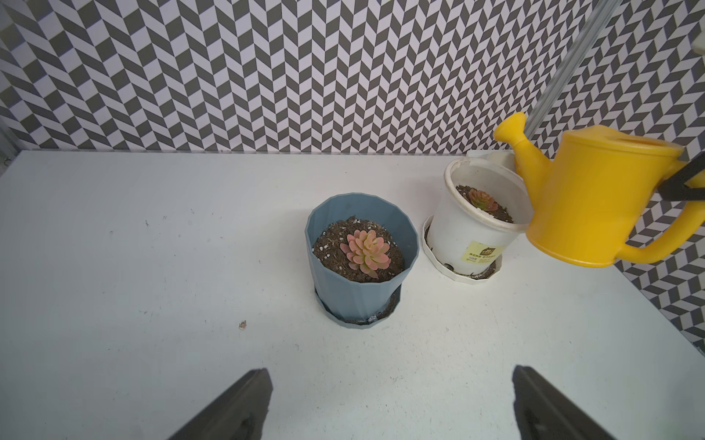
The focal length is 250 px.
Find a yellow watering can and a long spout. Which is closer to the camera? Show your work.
Yellow watering can: pixel (591, 190), depth ≈ 25.0 cm
Long spout: pixel (532, 162), depth ≈ 31.3 cm
Compare the depths: 25.0 < 31.3
Closer to the camera: yellow watering can
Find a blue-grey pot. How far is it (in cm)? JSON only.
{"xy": [353, 300], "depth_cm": 30.5}
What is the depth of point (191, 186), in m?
0.465
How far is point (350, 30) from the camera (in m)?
0.482
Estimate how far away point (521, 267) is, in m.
0.506
